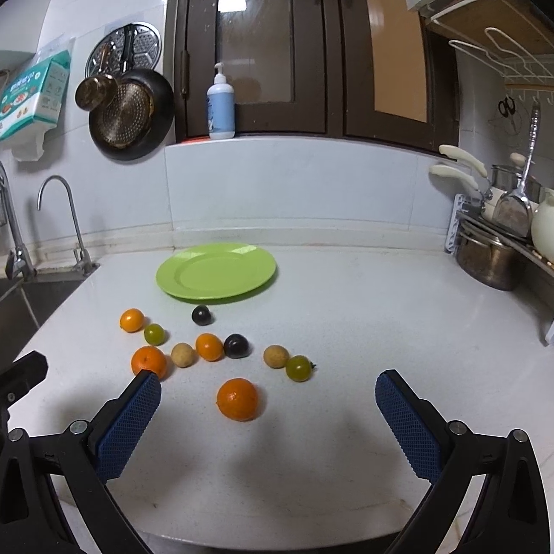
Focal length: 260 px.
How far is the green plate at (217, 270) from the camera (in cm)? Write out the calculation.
True span ~ 21.8 cm
Edge pixels: (156, 280), (275, 261)
Apparent span = sqrt((275 - 156)**2 + (280 - 261)**2) = 121 px
Depth = focal length * true span / apparent span = 260 * 21.8 / 121 = 46.8 cm
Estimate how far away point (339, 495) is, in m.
0.160
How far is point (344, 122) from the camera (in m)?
0.518
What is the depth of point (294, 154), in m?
0.505
